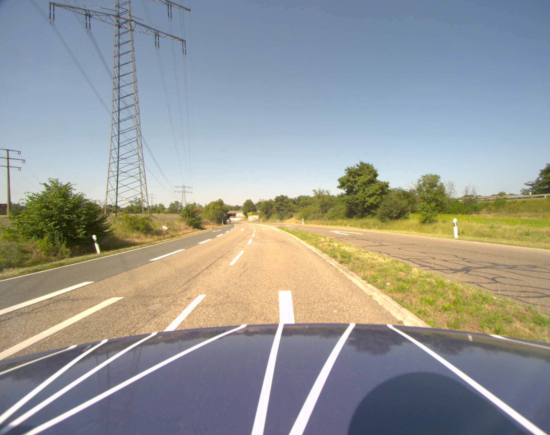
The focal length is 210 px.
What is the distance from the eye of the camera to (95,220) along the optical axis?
13797mm

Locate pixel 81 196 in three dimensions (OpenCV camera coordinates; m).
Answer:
(-11.59, -1.26, 13.13)

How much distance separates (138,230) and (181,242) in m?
6.47

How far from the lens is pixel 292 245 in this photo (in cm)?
1250

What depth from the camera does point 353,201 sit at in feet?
95.0

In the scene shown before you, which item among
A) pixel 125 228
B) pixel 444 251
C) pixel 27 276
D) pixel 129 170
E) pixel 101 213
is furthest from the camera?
pixel 129 170

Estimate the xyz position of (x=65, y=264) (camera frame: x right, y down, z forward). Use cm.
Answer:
(-876, 198, 917)

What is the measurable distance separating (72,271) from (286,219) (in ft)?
174

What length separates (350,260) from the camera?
607 centimetres

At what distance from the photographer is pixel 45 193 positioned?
506 inches

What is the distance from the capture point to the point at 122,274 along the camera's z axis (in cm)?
711

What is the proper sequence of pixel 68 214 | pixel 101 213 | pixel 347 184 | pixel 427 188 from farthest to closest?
pixel 347 184 → pixel 427 188 → pixel 101 213 → pixel 68 214

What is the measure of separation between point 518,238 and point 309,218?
35493 millimetres

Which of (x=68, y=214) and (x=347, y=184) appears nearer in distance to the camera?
(x=68, y=214)

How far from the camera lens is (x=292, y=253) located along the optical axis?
9772 mm

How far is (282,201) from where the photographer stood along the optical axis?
227 feet

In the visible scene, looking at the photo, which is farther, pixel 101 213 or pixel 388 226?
pixel 388 226

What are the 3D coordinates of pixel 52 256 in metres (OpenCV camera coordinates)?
(-11.20, 1.97, 11.03)

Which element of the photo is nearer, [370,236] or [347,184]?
[370,236]

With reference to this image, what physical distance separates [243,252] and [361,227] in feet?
66.4

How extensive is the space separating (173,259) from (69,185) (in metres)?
9.29

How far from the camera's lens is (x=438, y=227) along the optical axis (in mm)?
16769

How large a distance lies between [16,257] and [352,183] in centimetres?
2996
